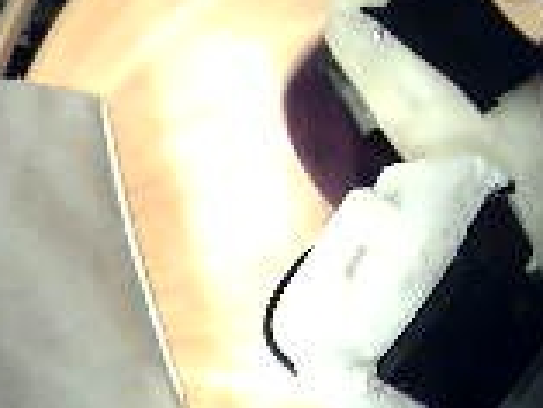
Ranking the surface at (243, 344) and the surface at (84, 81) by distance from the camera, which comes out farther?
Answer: The surface at (84, 81) is further.
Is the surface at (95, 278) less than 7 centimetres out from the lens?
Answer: nope
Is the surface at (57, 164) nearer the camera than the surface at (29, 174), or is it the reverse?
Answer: The surface at (29, 174) is in front.
